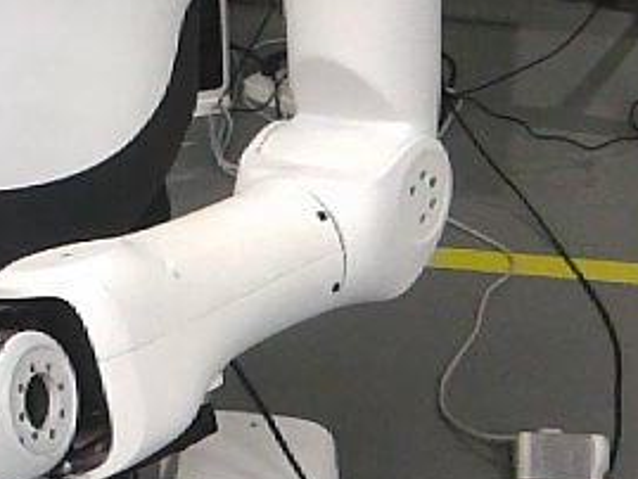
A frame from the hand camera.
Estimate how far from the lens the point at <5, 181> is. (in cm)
58.4 cm
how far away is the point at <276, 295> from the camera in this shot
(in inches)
20.9 in
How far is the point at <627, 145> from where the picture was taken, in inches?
89.0 in
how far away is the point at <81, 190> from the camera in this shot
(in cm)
60.1 cm
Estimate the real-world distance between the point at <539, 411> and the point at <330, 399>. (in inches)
11.7 in
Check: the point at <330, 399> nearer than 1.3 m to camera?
No
